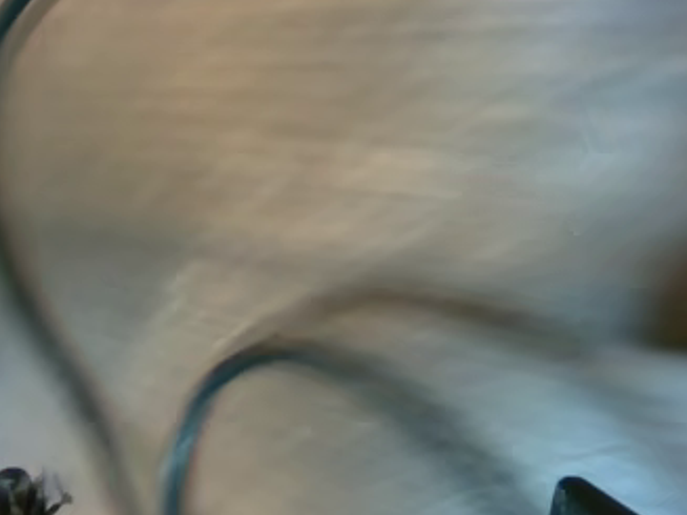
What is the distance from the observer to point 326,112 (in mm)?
139

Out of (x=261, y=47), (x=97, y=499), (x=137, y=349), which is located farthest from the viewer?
(x=97, y=499)

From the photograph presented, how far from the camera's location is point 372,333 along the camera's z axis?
5.76 inches

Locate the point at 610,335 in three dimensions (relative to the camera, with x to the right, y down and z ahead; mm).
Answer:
(46, 14, 121)

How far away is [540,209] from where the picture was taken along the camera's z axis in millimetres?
122

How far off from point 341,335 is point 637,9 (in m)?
0.08

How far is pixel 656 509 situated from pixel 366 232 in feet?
0.24

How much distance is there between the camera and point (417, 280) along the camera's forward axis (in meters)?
0.14

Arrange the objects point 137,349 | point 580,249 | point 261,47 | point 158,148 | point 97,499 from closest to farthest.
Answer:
1. point 580,249
2. point 261,47
3. point 158,148
4. point 137,349
5. point 97,499

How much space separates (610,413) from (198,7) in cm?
11.8

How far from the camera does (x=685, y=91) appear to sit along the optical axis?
10.7cm

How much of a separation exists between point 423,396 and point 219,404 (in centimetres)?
5.9

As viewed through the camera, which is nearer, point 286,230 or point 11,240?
point 286,230

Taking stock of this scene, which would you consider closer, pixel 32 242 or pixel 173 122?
pixel 173 122

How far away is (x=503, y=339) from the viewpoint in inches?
5.18

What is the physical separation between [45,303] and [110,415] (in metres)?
0.04

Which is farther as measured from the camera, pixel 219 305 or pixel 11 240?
pixel 11 240

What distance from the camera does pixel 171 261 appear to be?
0.17 meters

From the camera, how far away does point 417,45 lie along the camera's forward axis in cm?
12.6

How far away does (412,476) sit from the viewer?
0.15m

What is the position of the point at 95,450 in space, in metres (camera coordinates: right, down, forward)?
(-0.078, 0.060, 0.208)

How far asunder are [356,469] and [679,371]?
0.240ft

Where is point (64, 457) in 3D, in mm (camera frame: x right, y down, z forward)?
(-92, 66, 218)
